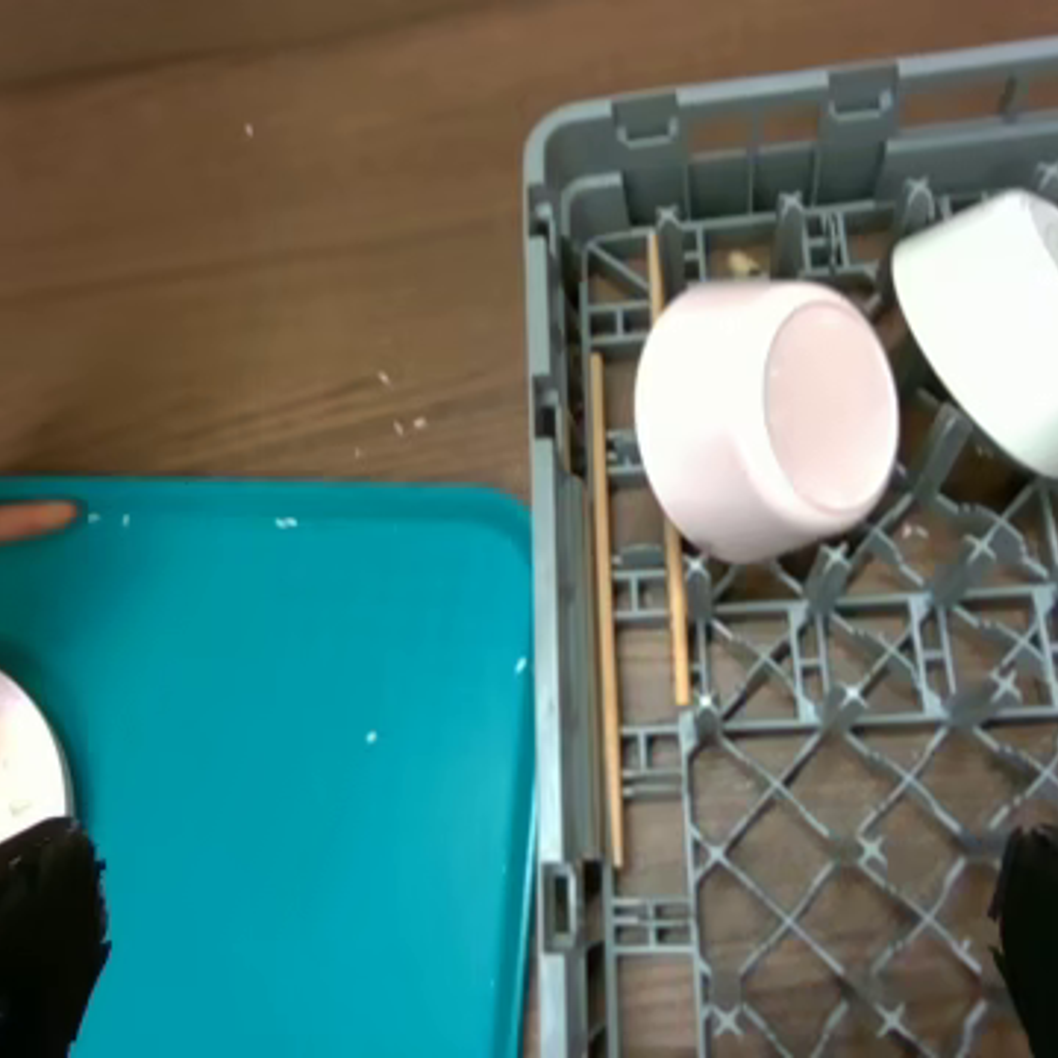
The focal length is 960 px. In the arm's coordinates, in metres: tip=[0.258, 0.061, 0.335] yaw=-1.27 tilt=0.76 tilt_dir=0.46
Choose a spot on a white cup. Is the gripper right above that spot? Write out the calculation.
White cup: pixel (765, 371)
Going straight down, the gripper lands at: (672, 847)
Offset right in the picture ≈ 0.043 m
Offset up in the picture ≈ 0.163 m
Picture right, in the arm's axes = (cos(yaw), sin(yaw)) = (cos(-1.27), sin(-1.27)) = (0.296, -0.955)
Picture up, in the arm's axes = (-sin(yaw), cos(yaw)) = (0.955, 0.296)
Move = offset right × picture right + offset up × picture up = 0.043 × (0.296, -0.955) + 0.163 × (0.955, 0.296) = (0.168, 0.007) m
Goal = tip + move = (0.258, 0.061) + (0.168, 0.007) = (0.426, 0.068) m
Length of the move = √(0.168² + 0.007²) = 0.168 m
Lined up (within 0.02 m)? 0.168 ≥ 0.02, so no
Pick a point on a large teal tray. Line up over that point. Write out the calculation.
Large teal tray: pixel (274, 671)
Going straight down, the gripper lands at: (672, 847)
Offset right in the picture ≈ -0.194 m
Offset up in the picture ≈ 0.082 m
Picture right, in the arm's axes = (cos(yaw), sin(yaw)) = (cos(-1.27), sin(-1.27)) = (0.296, -0.955)
Picture up, in the arm's axes = (-sin(yaw), cos(yaw)) = (0.955, 0.296)
Move = offset right × picture right + offset up × picture up = -0.194 × (0.296, -0.955) + 0.082 × (0.955, 0.296) = (0.021, 0.210) m
Goal = tip + move = (0.258, 0.061) + (0.021, 0.210) = (0.279, 0.271) m
Length of the move = √(0.021² + 0.210²) = 0.211 m
Already lined up (within 0.02 m)? 0.211 ≥ 0.02, so no
